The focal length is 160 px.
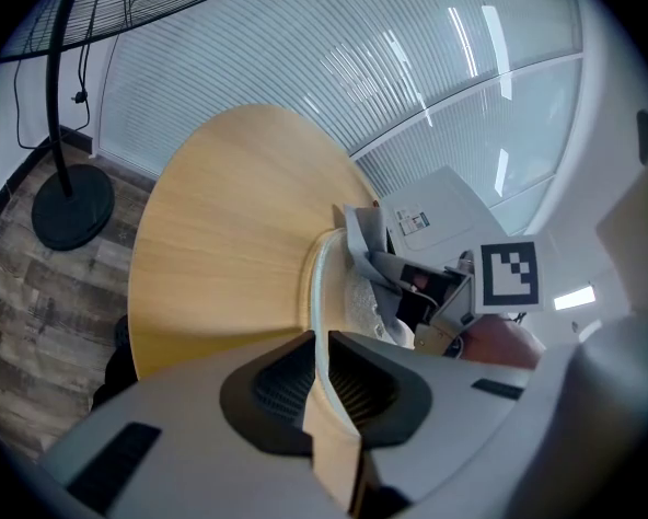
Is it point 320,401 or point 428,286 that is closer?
point 320,401

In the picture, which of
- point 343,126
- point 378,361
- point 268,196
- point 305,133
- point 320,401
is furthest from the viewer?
point 343,126

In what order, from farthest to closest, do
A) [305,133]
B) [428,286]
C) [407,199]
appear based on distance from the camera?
[407,199]
[305,133]
[428,286]

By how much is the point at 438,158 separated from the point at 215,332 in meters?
1.04

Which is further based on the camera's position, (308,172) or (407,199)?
(407,199)

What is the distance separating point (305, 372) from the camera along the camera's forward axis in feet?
0.30

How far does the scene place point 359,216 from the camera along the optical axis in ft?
0.76

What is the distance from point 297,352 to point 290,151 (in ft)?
0.74

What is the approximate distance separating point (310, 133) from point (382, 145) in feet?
1.61

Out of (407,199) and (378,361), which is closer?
(378,361)

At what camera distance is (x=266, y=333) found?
0.293 ft

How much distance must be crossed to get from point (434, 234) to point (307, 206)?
30.8 centimetres

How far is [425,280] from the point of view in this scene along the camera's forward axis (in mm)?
156

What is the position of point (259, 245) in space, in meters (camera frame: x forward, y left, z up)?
(0.107, 0.043, 0.009)

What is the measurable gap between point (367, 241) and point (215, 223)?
0.19 metres

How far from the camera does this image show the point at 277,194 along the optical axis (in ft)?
0.46

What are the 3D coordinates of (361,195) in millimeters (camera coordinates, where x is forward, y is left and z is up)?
(429, -104, 175)

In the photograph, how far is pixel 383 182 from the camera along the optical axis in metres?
0.81

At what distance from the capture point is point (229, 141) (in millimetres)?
111

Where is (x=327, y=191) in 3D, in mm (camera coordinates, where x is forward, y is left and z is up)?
(242, -6, 105)

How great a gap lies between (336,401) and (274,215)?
0.498 feet

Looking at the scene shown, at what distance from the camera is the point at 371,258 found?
21.1 cm

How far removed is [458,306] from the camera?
0.12 m
